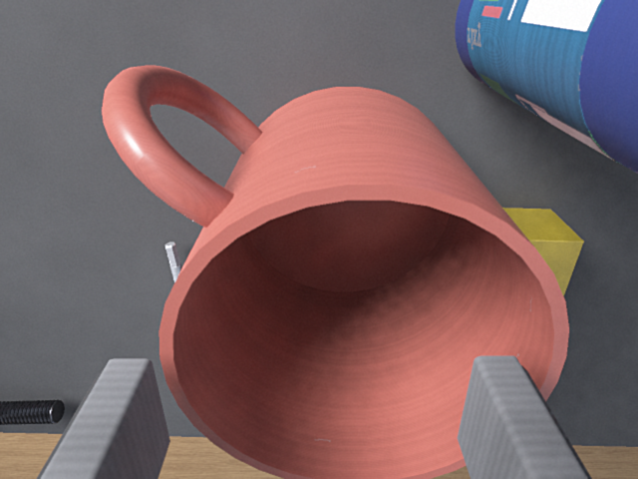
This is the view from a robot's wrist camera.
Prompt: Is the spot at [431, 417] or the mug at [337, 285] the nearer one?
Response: I'd say the spot at [431, 417].

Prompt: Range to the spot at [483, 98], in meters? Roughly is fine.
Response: Depth: 0.16 meters.

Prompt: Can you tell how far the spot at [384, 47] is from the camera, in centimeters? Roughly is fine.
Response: I'd estimate 15 centimeters.

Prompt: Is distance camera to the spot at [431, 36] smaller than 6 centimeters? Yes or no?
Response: No.

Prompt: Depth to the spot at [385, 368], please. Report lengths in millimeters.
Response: It's roughly 153 millimeters from the lens.

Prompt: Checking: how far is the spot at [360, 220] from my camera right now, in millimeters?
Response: That's 179 millimeters.

